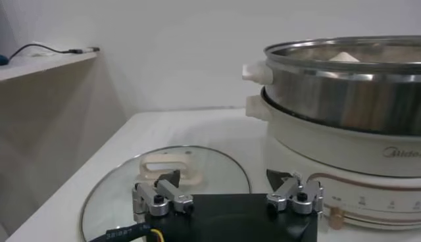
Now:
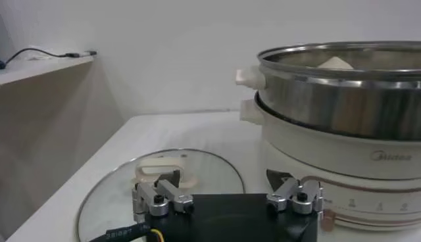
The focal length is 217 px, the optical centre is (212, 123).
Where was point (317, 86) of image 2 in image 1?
[326, 80]
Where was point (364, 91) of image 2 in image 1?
[375, 85]
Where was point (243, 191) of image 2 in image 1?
[248, 190]
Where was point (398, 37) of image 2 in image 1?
[407, 32]
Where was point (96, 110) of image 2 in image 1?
[99, 107]
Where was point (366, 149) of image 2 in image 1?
[378, 145]
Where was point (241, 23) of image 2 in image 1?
[245, 18]
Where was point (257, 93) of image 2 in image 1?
[264, 88]
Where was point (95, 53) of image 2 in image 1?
[98, 49]
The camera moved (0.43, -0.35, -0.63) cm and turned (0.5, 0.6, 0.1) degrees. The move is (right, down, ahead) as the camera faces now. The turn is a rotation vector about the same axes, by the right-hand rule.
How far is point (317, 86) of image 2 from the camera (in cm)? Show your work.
In image 1: (326, 80)
Lens distortion: small
Without the rotation = (326, 80) rotated by (-0.5, -0.6, -0.1) degrees = (323, 82)
Shift in x = 323 - 317 = 6 px, too small to triangulate
Estimated depth: about 23.7 cm
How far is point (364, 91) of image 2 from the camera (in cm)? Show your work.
In image 1: (375, 85)
Lens distortion: small
Without the rotation = (375, 85) rotated by (-0.5, -0.6, -0.1) degrees = (371, 87)
Shift in x = 371 - 364 = 7 px, too small to triangulate
Estimated depth: about 21.4 cm
